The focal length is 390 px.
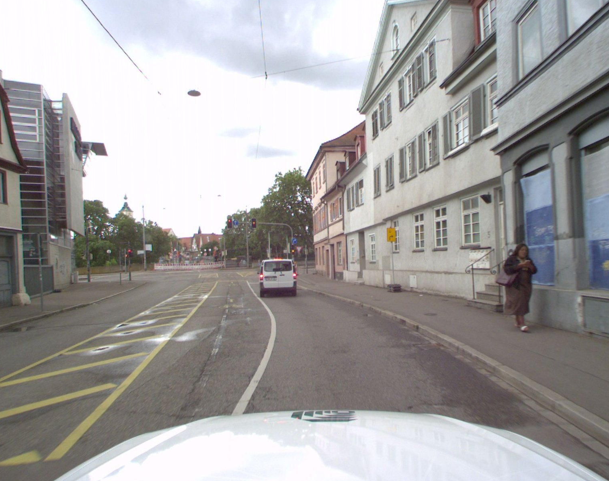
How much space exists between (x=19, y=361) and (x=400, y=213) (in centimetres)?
1517

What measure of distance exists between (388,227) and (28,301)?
18395 mm

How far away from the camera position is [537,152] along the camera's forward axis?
7.84 metres

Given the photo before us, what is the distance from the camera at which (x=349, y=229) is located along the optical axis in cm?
2734

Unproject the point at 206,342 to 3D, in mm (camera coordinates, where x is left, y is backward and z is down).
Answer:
(2010, -8064, 2102)

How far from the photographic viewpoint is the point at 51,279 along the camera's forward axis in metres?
28.9

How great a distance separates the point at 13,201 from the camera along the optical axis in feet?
63.6

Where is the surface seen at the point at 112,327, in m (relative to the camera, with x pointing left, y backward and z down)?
(5.29, -10.91, 2.40)

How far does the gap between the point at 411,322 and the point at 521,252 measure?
2906mm

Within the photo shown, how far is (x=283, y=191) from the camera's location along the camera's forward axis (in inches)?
2597

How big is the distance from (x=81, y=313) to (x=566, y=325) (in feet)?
53.7

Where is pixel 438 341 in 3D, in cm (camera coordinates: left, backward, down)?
(-260, -735, 193)

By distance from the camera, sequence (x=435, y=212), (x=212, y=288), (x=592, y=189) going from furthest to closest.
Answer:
(x=212, y=288)
(x=435, y=212)
(x=592, y=189)

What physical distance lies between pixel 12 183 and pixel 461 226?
20.5 m

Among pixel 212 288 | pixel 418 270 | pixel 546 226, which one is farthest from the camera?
pixel 212 288

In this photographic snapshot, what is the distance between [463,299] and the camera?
12.6 m

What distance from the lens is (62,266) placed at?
112ft

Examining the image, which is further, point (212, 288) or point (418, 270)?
point (212, 288)

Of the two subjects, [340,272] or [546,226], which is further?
[340,272]

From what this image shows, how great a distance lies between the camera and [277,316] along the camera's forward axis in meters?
11.8

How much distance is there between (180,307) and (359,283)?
39.5 ft

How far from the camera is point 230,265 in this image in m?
62.1

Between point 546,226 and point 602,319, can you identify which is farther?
point 546,226
